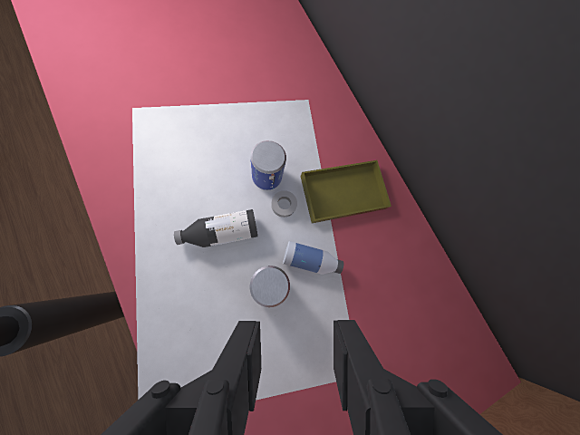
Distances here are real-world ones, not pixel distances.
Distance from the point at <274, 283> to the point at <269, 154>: 0.255 metres
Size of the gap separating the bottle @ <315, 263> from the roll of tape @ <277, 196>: 0.061 metres
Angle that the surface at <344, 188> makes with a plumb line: 90°
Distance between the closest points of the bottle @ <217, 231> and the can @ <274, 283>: 0.068 metres
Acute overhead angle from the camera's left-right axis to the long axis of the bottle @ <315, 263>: 15°
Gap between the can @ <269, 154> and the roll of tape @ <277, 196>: 0.016 metres
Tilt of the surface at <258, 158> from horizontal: 1°
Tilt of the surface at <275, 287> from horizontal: 0°
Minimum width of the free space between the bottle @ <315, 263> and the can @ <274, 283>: 0.016 metres
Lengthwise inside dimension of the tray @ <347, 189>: 0.191 metres
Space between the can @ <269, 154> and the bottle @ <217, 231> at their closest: 0.062 metres
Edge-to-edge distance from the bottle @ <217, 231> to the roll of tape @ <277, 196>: 0.046 metres
